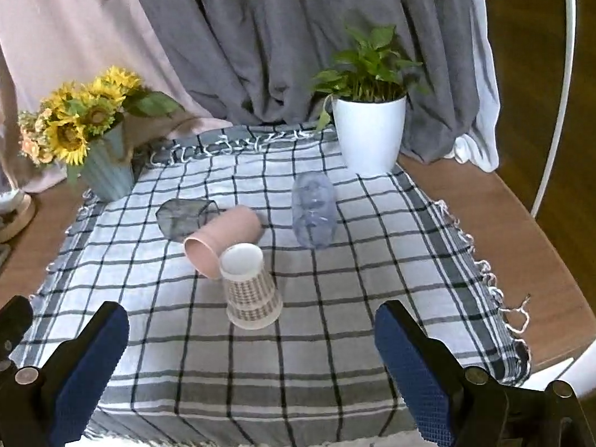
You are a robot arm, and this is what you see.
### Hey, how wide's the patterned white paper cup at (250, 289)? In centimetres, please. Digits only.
5.8

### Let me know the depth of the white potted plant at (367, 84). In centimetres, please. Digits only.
54.5

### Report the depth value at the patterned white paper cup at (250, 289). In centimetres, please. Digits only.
37.9

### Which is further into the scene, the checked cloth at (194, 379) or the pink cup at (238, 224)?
pink cup

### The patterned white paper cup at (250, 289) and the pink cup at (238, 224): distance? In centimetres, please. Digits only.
14.2

